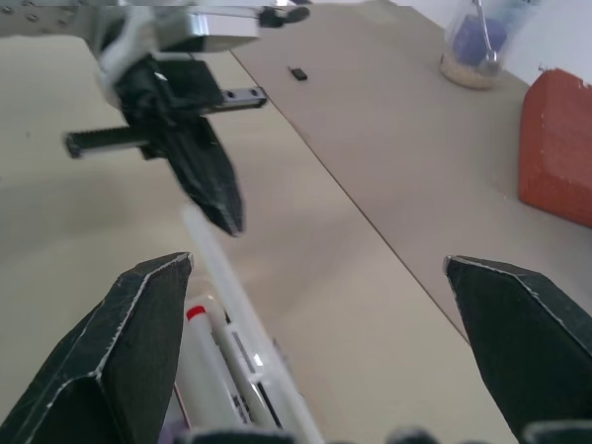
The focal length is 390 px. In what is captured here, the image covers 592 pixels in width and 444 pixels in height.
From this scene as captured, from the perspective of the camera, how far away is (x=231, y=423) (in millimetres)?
228

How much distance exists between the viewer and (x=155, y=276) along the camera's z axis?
0.252ft

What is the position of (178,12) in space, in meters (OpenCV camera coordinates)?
(-0.052, -0.093, 0.172)

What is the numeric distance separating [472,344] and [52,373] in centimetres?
8.5

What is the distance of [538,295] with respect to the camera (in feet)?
0.230

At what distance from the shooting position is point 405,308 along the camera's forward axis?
0.299m

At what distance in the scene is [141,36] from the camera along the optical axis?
0.196 meters

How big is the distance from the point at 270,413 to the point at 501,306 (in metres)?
0.190

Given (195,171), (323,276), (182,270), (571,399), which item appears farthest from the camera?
(323,276)

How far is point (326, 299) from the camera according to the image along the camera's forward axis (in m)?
0.292

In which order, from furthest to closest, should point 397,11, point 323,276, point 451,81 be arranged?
point 397,11 → point 451,81 → point 323,276

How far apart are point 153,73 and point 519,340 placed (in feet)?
0.677

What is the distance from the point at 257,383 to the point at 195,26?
0.658ft

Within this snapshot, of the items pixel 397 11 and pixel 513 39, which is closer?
pixel 513 39

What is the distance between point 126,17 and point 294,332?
0.219 meters

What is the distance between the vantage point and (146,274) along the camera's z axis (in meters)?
0.075

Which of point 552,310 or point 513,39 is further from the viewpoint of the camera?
point 513,39

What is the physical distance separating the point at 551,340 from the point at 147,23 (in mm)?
207

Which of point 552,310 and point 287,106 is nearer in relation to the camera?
point 552,310

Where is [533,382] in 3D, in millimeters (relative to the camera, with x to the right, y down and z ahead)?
(43, 29, 70)

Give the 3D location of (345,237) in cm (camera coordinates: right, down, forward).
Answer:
(4.3, 1.4, 33.8)

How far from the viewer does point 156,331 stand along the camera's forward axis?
0.076 meters

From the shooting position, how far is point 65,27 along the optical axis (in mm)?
240
